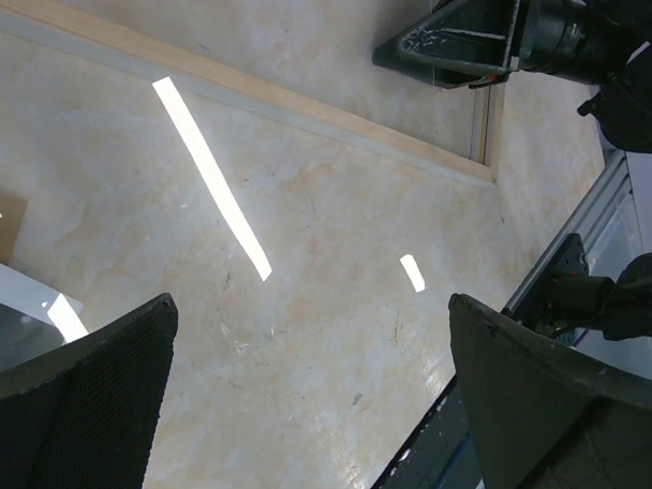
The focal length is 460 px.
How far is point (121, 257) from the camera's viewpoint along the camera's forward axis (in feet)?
0.83

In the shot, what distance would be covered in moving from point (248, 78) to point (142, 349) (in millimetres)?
212

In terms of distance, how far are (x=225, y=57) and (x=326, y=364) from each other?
228 millimetres

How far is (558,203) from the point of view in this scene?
23.36 inches

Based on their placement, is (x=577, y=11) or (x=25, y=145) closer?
(x=25, y=145)

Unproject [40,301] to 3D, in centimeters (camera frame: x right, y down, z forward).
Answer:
(-14.1, 2.8, 22.3)

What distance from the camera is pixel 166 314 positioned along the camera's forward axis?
13.6cm

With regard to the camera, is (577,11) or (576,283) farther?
(576,283)

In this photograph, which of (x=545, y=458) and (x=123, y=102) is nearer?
(x=545, y=458)

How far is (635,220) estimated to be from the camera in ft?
2.50

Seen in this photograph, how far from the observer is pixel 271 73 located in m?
0.31

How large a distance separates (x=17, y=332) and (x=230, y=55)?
0.20 metres

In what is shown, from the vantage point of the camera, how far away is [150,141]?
0.26m

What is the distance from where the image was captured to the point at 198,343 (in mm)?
286

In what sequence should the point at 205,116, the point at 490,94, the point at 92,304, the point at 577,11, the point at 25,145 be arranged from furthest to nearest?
the point at 490,94, the point at 577,11, the point at 205,116, the point at 92,304, the point at 25,145

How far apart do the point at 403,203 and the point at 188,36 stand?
0.714 ft

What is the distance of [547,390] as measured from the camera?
89mm

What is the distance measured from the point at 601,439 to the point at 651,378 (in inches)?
37.33

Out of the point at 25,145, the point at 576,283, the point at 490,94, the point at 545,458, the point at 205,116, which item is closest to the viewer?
the point at 545,458

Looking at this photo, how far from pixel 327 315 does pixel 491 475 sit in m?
0.24

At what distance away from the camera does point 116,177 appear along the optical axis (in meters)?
0.25

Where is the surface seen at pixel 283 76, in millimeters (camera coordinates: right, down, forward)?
(-30, -116, 320)

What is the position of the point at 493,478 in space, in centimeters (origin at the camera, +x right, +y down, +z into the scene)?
(4.1, 5.7, 11.3)
